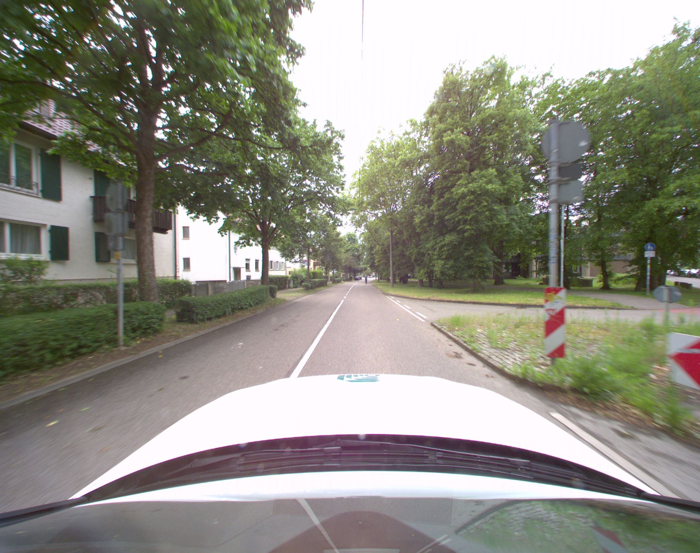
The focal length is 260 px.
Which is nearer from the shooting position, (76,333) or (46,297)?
(76,333)

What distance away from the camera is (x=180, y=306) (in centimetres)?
796

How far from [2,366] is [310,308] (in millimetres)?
9786

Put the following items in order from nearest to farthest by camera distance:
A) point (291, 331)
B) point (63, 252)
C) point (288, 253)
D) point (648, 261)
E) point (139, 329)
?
point (139, 329)
point (291, 331)
point (63, 252)
point (648, 261)
point (288, 253)

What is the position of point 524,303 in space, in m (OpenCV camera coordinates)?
(8.05, 1.36, 12.45)

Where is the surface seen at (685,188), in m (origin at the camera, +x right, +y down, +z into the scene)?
(15.45, -3.97, 12.23)

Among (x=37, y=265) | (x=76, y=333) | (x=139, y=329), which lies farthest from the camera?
(x=37, y=265)

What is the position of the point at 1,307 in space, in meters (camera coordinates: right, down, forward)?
(-9.20, 0.84, 6.81)

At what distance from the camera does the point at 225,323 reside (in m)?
8.62

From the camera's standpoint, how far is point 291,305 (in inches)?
570

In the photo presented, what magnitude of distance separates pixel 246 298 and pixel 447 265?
13307 millimetres

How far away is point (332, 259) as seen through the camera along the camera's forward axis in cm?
4173

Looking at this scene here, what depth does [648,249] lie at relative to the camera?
1386cm

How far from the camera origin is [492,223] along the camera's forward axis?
16195mm

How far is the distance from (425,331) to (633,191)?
18007 millimetres

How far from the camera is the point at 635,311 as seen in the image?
10160 mm

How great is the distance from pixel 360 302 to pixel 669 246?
17.0 meters

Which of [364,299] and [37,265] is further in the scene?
[364,299]

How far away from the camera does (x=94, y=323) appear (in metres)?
4.78

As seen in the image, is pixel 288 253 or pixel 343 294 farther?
pixel 288 253

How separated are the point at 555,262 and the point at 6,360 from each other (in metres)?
27.1

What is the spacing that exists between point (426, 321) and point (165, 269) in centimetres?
1607

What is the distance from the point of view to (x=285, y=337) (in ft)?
21.7
